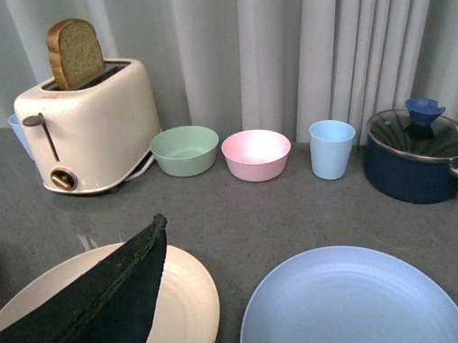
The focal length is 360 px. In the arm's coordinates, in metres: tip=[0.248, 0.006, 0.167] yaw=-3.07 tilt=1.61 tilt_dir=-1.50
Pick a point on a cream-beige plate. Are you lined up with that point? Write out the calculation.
Cream-beige plate: pixel (187, 304)
Going straight down, the gripper lands: below the picture
Error right in the picture ≈ -0.116 m
Error up in the picture ≈ 0.182 m
Picture right, in the arm's axes = (cos(yaw), sin(yaw)) = (cos(-3.07), sin(-3.07)) = (-0.997, -0.072)
Picture up, in the arm's axes = (-sin(yaw), cos(yaw)) = (0.072, -0.997)
Move = error right × picture right + error up × picture up = -0.116 × (-0.997, -0.072) + 0.182 × (0.072, -0.997) = (0.129, -0.173) m
Target = tip + move = (0.248, 0.006) + (0.129, -0.173) = (0.377, -0.167) m
Length of the move = √(0.129² + (-0.173)²) = 0.216 m
Lined up (within 0.02 m)? 0.216 ≥ 0.02, so no
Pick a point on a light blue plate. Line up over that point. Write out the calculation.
Light blue plate: pixel (358, 313)
Going straight down, the gripper lands: below the picture
Error right in the picture ≈ 0.065 m
Error up in the picture ≈ 0.178 m
Picture right, in the arm's axes = (cos(yaw), sin(yaw)) = (cos(-3.07), sin(-3.07)) = (-0.997, -0.072)
Picture up, in the arm's axes = (-sin(yaw), cos(yaw)) = (0.072, -0.997)
Move = error right × picture right + error up × picture up = 0.065 × (-0.997, -0.072) + 0.178 × (0.072, -0.997) = (-0.052, -0.182) m
Target = tip + move = (0.248, 0.006) + (-0.052, -0.182) = (0.196, -0.176) m
Length of the move = √((-0.052)² + (-0.182)²) = 0.189 m
Lined up already (within 0.02 m)? 0.189 ≥ 0.02, so no
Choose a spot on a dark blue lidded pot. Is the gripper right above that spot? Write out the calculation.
Dark blue lidded pot: pixel (420, 158)
Going straight down, the gripper lands: below the picture
Error right in the picture ≈ 0.183 m
Error up in the picture ≈ 0.369 m
Picture right, in the arm's axes = (cos(yaw), sin(yaw)) = (cos(-3.07), sin(-3.07)) = (-0.997, -0.072)
Picture up, in the arm's axes = (-sin(yaw), cos(yaw)) = (0.072, -0.997)
Move = error right × picture right + error up × picture up = 0.183 × (-0.997, -0.072) + 0.369 × (0.072, -0.997) = (-0.156, -0.381) m
Target = tip + move = (0.248, 0.006) + (-0.156, -0.381) = (0.092, -0.375) m
Length of the move = √((-0.156)² + (-0.381)²) = 0.412 m
Lined up (within 0.02 m)? 0.412 ≥ 0.02, so no
